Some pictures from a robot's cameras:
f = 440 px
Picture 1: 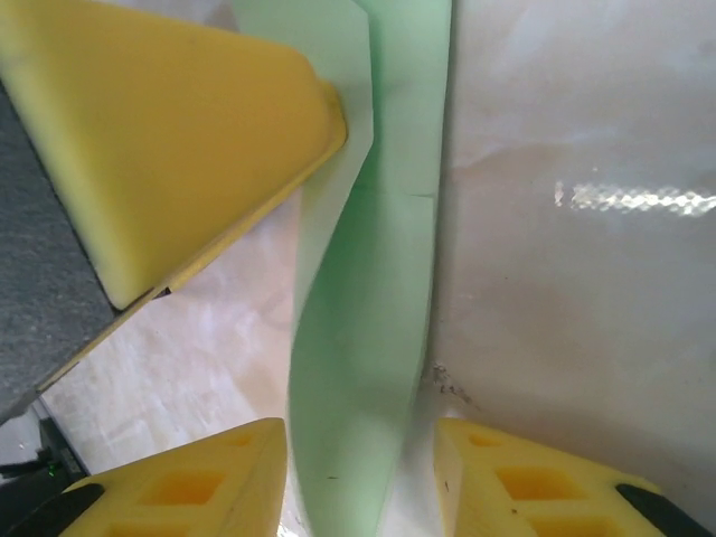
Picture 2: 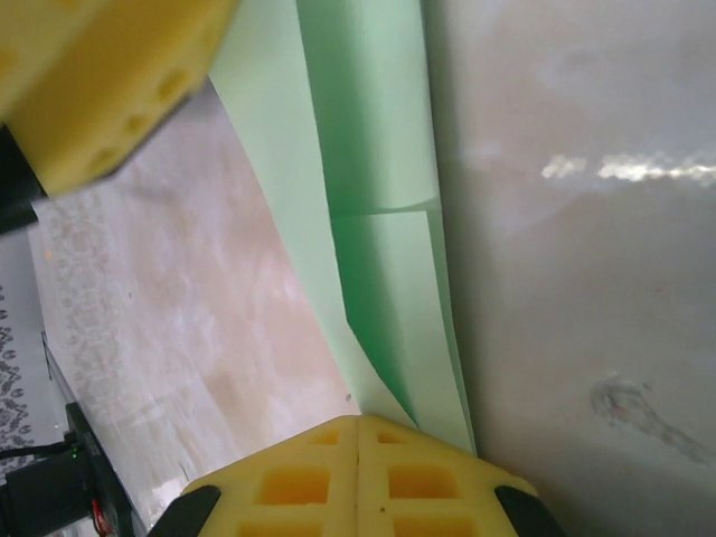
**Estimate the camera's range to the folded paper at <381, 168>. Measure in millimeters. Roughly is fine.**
73 mm.

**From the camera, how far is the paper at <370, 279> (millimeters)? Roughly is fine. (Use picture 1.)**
104 mm.

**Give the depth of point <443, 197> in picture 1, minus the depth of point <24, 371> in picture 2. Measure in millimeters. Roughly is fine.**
-521 mm.

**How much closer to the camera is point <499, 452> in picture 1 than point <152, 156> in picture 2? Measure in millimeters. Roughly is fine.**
93 mm.

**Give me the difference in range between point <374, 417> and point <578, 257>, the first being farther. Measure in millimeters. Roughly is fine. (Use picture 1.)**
35 mm.

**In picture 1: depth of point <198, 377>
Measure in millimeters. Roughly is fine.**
183 mm.

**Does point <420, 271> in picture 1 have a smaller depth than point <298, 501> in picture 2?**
No.

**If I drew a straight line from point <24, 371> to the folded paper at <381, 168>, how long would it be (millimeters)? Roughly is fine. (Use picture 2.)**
734 mm.

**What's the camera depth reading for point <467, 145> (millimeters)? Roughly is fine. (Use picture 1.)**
86 mm.

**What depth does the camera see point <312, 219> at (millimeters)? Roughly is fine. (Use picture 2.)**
86 mm.

